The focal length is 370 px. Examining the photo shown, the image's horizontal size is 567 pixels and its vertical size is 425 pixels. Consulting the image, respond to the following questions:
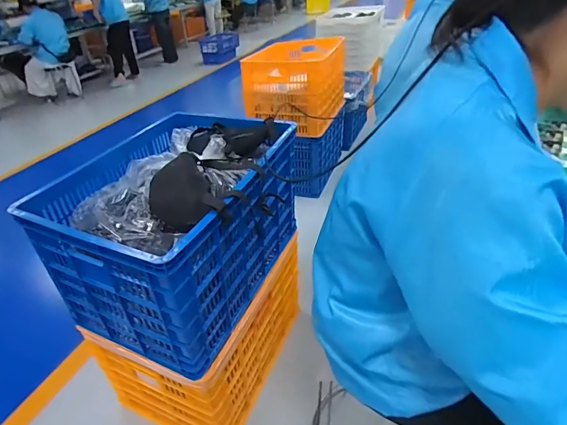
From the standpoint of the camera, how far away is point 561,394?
408 millimetres

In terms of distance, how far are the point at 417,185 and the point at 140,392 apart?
120.5cm

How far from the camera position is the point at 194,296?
759 millimetres

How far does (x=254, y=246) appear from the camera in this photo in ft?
3.36

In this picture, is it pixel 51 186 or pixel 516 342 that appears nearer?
pixel 516 342

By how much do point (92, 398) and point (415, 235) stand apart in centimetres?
124.6

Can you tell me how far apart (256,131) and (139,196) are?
39.8 cm

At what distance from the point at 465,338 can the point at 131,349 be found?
0.81 metres

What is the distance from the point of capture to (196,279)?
756 millimetres

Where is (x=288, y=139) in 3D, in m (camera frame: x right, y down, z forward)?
(0.011, -0.213, 1.067)

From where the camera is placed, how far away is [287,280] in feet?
4.35

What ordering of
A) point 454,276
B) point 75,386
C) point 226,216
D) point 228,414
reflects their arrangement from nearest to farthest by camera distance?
point 454,276
point 226,216
point 228,414
point 75,386

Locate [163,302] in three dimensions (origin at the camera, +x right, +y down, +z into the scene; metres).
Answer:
(-0.251, 0.186, 0.743)

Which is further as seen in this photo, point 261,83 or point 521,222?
point 261,83

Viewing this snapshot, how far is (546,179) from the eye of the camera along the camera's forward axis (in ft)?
1.27

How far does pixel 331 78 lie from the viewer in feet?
6.30

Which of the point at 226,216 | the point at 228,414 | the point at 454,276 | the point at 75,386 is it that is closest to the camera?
the point at 454,276

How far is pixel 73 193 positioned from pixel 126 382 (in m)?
0.71

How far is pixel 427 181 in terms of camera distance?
45.1cm

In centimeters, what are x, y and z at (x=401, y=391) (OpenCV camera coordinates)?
(19.1, 29.5, 62.8)

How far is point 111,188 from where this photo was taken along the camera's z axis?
0.99m

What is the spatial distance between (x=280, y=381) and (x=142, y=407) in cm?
50.6

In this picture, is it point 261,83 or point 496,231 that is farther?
point 261,83
